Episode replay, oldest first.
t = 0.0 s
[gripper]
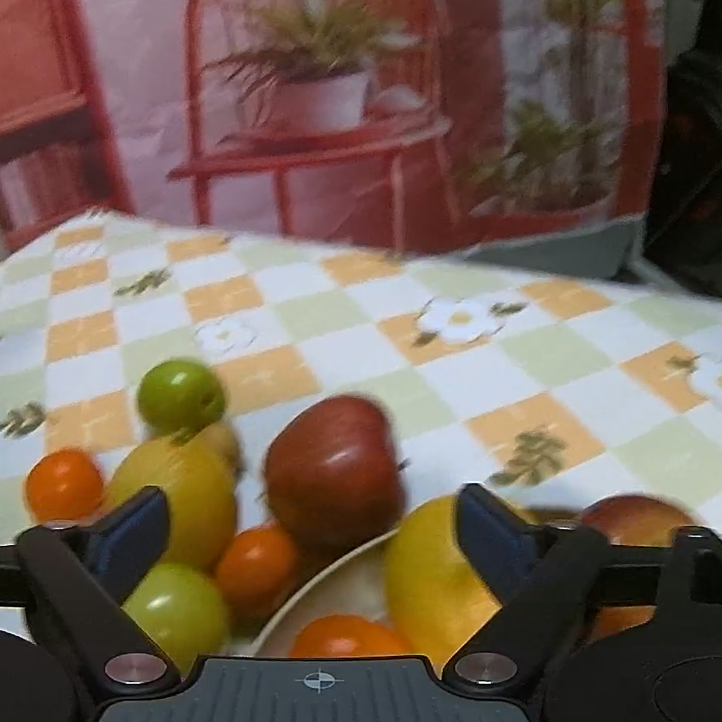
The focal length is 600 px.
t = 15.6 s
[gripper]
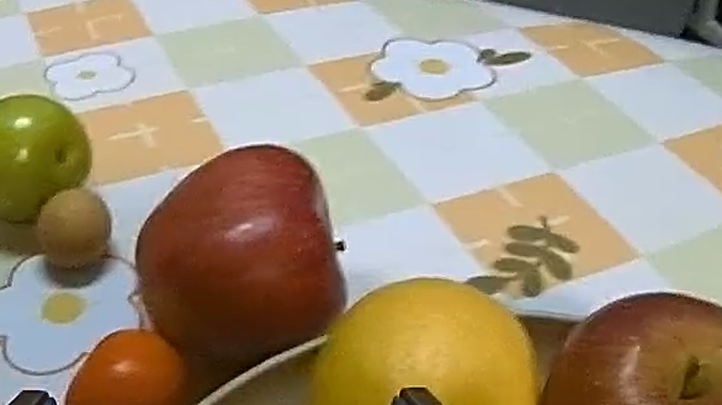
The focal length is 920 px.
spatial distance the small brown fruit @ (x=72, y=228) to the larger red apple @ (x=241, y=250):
3.3 in
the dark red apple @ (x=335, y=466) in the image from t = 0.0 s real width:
2.2 in
